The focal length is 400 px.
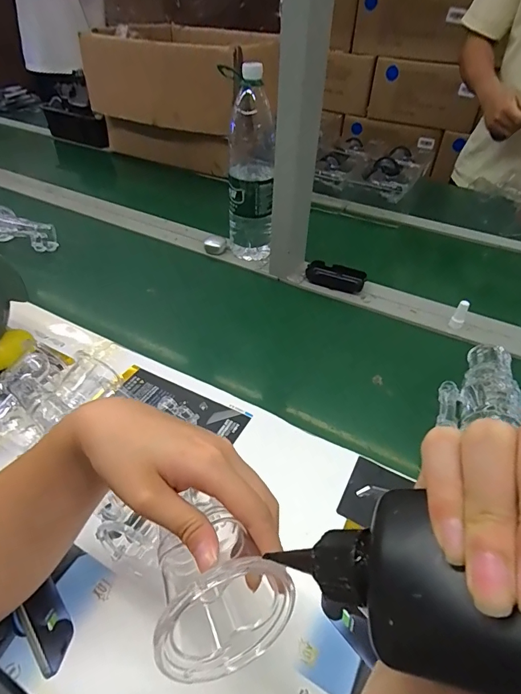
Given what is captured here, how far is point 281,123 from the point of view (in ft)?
1.91

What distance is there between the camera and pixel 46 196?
103.5 centimetres

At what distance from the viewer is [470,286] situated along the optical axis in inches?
40.12

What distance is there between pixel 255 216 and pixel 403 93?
47.92 inches

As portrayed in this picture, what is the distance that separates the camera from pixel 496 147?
111.0cm

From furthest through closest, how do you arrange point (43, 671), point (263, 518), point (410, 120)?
point (410, 120)
point (43, 671)
point (263, 518)

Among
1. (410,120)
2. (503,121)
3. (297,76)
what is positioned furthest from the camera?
(410,120)

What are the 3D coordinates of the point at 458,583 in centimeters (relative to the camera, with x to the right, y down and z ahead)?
(5.8, 7.0, 11.7)

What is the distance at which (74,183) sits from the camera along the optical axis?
57.20 inches

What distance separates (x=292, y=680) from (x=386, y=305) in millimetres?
561

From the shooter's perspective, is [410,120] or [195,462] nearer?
[195,462]

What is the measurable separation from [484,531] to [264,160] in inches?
28.86

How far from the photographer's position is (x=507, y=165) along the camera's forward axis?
103.8cm

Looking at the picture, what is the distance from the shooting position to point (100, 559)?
1.259ft

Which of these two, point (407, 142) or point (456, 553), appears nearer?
point (456, 553)

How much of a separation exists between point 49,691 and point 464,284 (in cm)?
108.3

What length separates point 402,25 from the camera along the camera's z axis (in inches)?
56.18

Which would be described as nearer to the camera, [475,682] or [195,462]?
[475,682]

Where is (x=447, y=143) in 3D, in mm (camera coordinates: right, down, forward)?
(736, -803, 1576)

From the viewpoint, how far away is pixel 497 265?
0.95m

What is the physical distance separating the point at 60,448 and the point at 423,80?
5.867ft

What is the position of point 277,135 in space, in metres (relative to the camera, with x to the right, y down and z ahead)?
(0.026, -0.320, 0.605)

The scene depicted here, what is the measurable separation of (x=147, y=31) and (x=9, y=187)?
2.025ft
